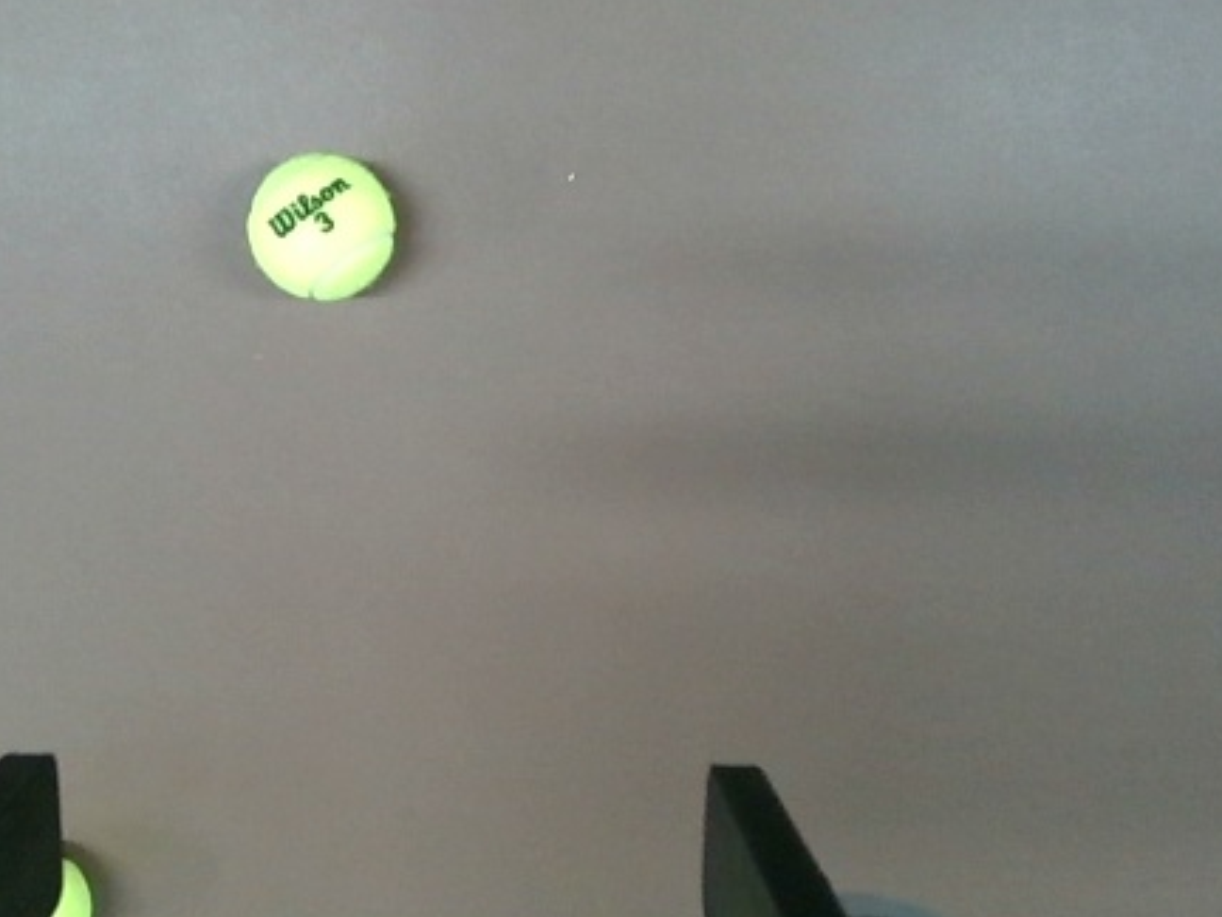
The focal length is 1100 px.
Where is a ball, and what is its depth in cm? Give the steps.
Position in the image: (323, 230)
Opposite edges: (247, 227), (397, 227)
Apparent size = 397 - 247 = 150 px
True size ~ 6.9 cm
Distance = focal length * true size / apparent size = 1100 * 6.9 / 150 = 50.6 cm
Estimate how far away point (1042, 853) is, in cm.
61.2
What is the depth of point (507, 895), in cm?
63.0
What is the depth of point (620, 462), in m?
0.574
